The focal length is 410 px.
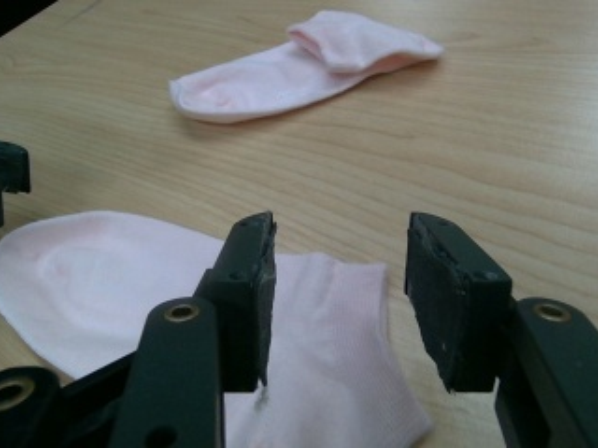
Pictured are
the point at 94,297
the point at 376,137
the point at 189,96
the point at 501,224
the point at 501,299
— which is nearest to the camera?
the point at 501,299

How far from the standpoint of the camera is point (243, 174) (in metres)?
0.212

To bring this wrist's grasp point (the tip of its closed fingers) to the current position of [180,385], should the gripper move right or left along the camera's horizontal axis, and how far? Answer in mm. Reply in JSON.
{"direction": "left", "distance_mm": 28}

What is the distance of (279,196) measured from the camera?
195 millimetres

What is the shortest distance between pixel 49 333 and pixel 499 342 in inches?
6.90

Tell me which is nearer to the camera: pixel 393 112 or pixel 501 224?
pixel 501 224

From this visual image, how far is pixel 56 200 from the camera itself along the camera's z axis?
237 mm

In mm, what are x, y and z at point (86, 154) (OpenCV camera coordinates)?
(-135, -45, 260)

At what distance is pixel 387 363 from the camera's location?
135 mm

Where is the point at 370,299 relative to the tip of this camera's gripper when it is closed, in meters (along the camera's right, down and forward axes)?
(0.015, 0.019, 0.036)

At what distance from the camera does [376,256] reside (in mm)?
162

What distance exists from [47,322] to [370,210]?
0.487 ft

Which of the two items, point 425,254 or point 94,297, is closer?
point 425,254

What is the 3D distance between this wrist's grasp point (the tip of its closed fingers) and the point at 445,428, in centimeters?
6.3

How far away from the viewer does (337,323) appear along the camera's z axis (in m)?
0.145

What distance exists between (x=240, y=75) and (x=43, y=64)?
224 millimetres

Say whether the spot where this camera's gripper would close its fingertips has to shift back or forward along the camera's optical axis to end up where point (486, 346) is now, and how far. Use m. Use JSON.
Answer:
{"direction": "back", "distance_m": 0.039}

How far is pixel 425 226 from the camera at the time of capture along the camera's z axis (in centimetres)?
9.0

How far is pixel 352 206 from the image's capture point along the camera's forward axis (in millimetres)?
181

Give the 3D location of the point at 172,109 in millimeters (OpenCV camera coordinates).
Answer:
(-83, -76, 268)

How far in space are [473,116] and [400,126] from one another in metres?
0.035

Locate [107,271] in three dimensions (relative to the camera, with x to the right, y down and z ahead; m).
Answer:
(-0.088, 0.022, 0.188)

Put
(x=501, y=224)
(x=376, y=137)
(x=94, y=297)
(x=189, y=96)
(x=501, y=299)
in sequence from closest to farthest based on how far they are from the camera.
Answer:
1. (x=501, y=299)
2. (x=501, y=224)
3. (x=94, y=297)
4. (x=376, y=137)
5. (x=189, y=96)

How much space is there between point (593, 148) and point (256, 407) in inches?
6.73

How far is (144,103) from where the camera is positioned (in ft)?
0.924

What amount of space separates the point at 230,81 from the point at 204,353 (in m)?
0.227

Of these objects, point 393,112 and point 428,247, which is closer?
point 428,247
